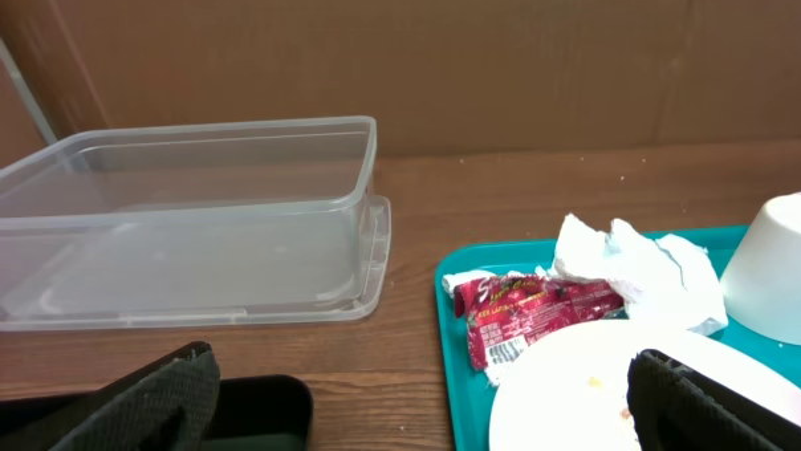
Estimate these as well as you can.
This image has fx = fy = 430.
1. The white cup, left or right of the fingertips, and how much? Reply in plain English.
237 millimetres right, more or less.
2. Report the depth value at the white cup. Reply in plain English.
281 millimetres or so.
